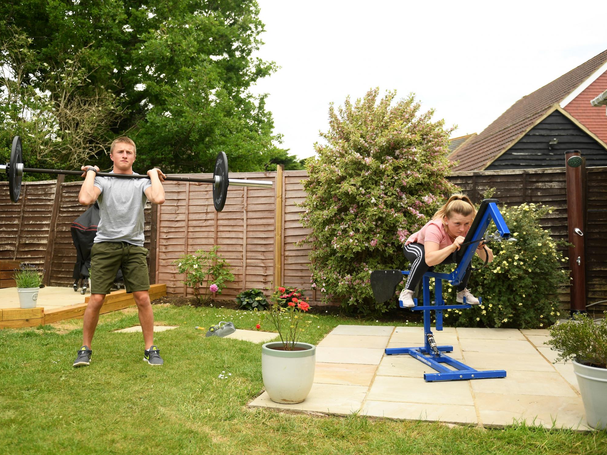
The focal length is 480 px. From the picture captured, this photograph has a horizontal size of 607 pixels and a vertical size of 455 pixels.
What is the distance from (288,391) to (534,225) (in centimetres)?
413

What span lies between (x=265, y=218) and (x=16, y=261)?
456cm

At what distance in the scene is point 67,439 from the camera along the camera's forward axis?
2330 mm

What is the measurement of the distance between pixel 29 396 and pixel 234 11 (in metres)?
18.2

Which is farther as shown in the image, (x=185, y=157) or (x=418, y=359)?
(x=185, y=157)

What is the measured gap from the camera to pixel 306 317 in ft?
21.3

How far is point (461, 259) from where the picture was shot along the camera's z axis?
3837 millimetres

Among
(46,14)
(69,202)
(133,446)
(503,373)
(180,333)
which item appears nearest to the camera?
(133,446)

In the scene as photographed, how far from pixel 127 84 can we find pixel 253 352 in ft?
44.7

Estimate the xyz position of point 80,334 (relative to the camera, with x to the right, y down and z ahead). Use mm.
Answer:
(-2285, 1096, 4848)

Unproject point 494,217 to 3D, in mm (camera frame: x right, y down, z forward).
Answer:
(1277, -71, 3262)

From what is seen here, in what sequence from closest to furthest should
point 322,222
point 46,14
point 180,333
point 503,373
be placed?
point 503,373
point 180,333
point 322,222
point 46,14

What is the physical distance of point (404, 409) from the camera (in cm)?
293

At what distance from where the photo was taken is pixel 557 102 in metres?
12.0

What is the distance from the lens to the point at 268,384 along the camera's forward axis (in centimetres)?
303

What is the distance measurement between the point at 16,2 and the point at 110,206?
13458 millimetres

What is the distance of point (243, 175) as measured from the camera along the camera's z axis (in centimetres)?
743

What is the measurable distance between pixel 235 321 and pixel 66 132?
894cm

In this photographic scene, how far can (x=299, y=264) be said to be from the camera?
726 centimetres

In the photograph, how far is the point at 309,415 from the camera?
2865mm

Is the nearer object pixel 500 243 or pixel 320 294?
pixel 500 243

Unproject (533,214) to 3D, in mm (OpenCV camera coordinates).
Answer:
(2721, -162, 5792)
